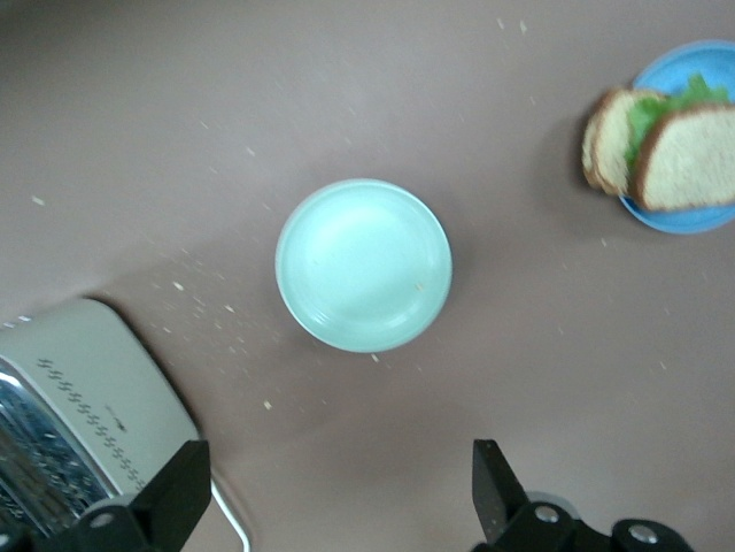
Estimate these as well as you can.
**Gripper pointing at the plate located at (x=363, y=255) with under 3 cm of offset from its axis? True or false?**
false

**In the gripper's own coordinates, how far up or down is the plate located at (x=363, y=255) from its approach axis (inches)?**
2.4 up

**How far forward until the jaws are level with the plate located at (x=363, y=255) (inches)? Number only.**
14.3

